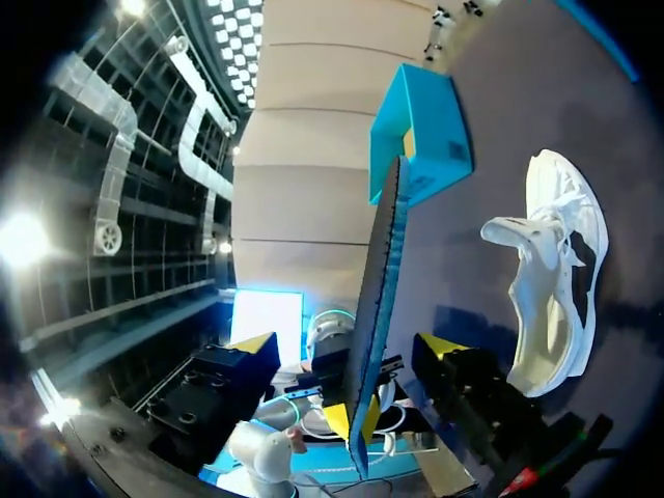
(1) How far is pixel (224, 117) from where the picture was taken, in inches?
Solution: About 198.0 inches.
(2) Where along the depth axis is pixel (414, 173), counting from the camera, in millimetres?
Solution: About 435 millimetres.
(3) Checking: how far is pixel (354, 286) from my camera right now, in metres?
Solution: About 2.045 metres.
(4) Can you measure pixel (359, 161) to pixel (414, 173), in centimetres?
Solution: About 151.2 centimetres.
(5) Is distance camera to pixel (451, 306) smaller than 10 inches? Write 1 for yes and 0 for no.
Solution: 0
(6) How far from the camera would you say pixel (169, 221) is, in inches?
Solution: About 166.3 inches.
